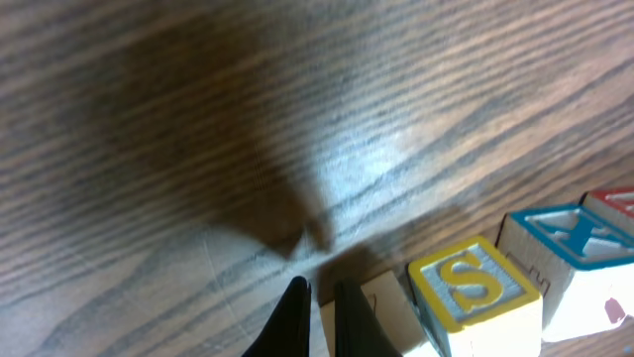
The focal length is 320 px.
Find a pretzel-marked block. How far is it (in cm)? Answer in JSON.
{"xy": [571, 251], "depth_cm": 9.5}
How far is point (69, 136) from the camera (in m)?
0.07
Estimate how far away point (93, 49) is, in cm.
6.7
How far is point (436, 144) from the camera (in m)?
0.09
